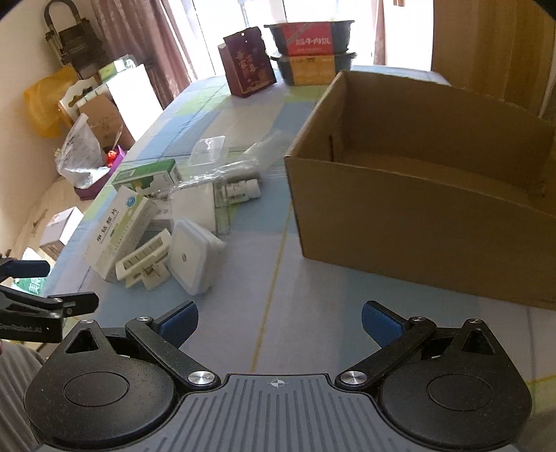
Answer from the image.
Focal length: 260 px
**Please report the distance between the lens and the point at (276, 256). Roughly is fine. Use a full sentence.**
The depth of the point at (276, 256) is 28 centimetres.

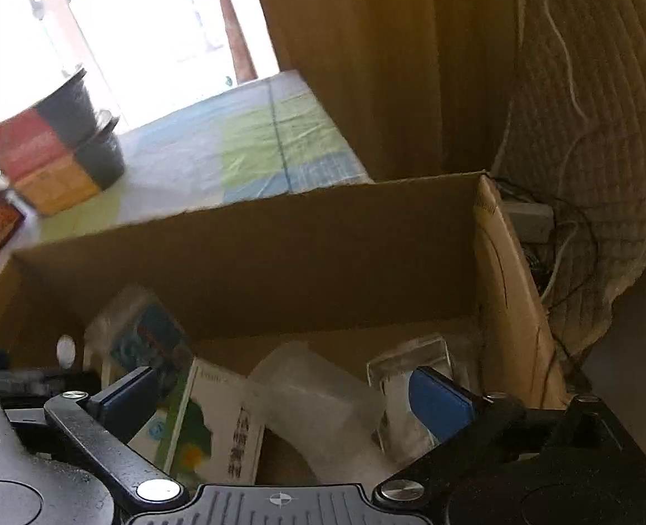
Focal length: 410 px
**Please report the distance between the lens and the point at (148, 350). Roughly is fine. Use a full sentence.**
The depth of the point at (148, 350) is 26 centimetres.

